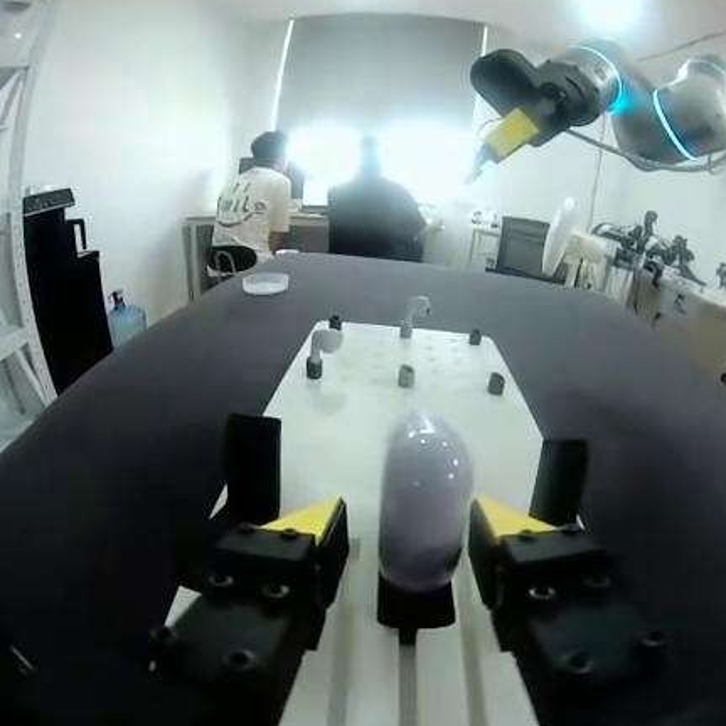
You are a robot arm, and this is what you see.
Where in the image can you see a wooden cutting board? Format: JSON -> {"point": null}
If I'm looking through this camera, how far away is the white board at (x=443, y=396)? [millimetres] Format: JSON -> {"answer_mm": 222}
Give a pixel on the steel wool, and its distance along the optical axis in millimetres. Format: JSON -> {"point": null, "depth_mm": null}
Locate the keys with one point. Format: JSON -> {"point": null}
